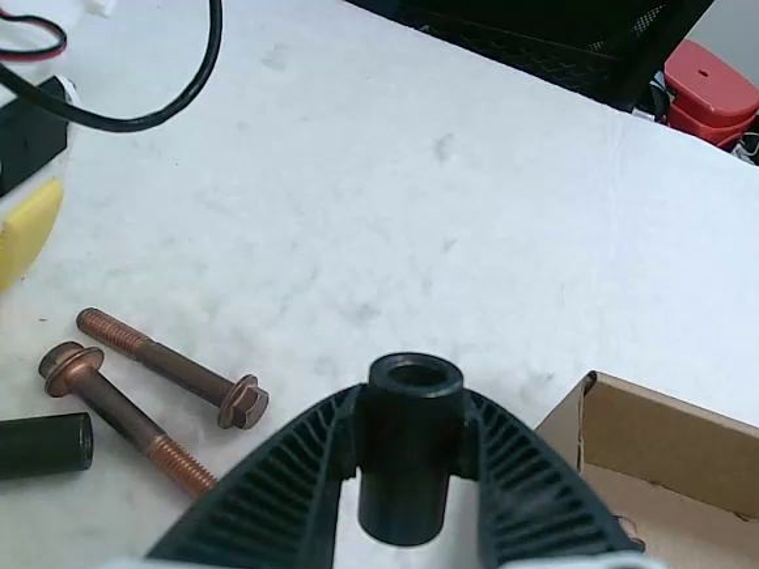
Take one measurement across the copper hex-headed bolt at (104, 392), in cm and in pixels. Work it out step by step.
Real size: about 5.8 cm
Opposite edges: (48, 353), (188, 452)
Apparent size = sqrt((188 - 48)^2 + (452 - 353)^2) = 171 px
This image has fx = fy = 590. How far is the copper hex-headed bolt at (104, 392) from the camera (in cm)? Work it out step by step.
Depth = focal length * real size / apparent size = 590 * 5.8 / 171 = 20.0 cm
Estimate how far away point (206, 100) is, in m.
0.332
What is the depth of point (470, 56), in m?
0.456
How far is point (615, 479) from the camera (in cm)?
25.1
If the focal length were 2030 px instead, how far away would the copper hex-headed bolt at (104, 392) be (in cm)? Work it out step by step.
Depth = focal length * real size / apparent size = 2030 * 5.8 / 171 = 68.9 cm
